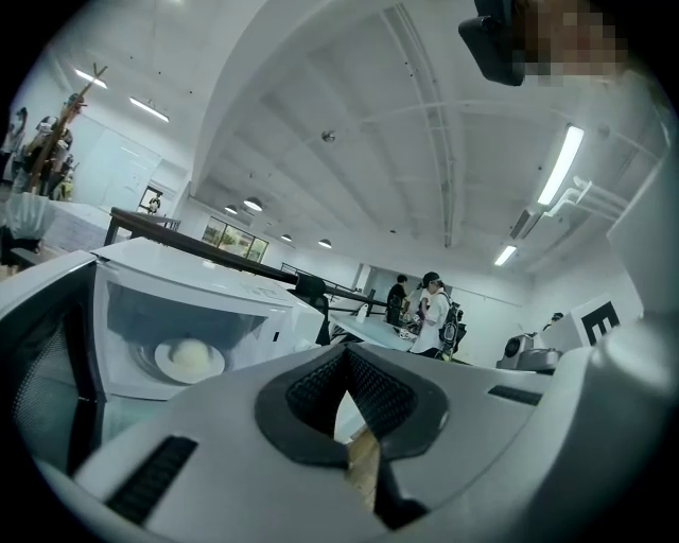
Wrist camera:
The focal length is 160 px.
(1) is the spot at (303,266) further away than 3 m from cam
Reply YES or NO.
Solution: YES.
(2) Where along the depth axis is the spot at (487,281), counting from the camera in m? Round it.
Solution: 4.0 m.
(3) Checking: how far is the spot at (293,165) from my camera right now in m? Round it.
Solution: 3.5 m.
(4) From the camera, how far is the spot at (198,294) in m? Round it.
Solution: 0.2 m.
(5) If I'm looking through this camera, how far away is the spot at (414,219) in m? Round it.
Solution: 4.4 m.
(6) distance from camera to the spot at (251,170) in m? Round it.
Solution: 3.8 m.
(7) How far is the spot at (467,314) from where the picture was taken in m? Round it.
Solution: 4.1 m.
